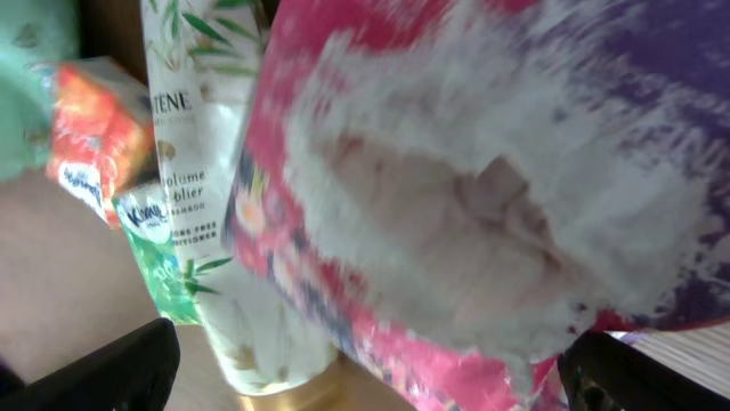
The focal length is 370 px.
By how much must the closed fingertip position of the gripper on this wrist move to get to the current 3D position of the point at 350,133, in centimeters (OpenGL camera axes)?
(-0.3, 5.5, -1.1)

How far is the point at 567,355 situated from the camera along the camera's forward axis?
9.0 centimetres

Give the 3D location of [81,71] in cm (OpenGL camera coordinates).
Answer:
(-12.8, 6.1, -16.7)

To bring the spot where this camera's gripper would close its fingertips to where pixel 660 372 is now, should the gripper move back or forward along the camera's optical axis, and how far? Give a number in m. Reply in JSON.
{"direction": "back", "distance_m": 0.030}

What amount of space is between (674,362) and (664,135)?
0.092 metres

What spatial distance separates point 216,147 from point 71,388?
0.281 ft

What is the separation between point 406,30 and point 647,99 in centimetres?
5.9

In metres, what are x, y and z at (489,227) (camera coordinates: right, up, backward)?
(0.033, -0.006, -0.094)

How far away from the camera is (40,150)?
0.198 metres

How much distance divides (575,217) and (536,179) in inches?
0.48

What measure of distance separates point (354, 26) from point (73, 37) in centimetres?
17.3

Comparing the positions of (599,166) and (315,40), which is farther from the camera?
(315,40)

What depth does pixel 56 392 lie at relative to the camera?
0.062 metres

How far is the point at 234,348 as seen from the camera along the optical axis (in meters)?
0.140

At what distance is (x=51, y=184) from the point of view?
254 millimetres

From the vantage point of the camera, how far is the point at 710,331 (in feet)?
0.384

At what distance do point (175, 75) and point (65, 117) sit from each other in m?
0.086

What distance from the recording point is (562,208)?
0.282 feet

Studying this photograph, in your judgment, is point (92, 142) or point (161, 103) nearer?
point (161, 103)

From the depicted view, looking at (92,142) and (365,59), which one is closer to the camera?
(365,59)

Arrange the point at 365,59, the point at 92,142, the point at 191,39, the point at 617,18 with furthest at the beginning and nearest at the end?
the point at 92,142, the point at 191,39, the point at 365,59, the point at 617,18

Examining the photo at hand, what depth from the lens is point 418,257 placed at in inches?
3.96

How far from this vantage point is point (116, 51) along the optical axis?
0.191m

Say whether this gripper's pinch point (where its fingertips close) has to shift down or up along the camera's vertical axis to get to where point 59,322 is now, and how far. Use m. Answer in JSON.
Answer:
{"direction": "down", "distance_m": 0.067}

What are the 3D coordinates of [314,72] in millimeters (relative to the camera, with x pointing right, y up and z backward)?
(-14, 39, -108)

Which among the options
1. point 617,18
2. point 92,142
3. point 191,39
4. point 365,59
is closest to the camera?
point 617,18

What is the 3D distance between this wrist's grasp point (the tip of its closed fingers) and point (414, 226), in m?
0.033
